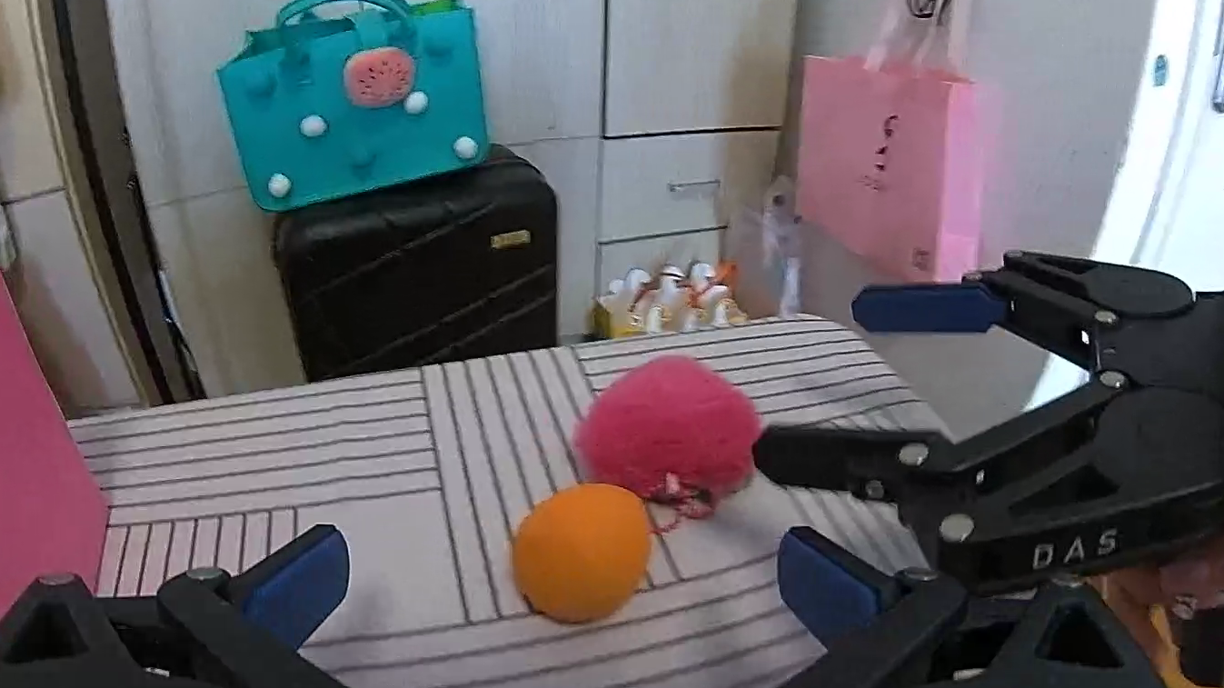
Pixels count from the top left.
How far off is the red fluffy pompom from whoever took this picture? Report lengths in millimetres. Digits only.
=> 231
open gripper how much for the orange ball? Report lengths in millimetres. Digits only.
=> 42
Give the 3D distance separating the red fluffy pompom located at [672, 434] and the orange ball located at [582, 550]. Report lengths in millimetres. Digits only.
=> 59
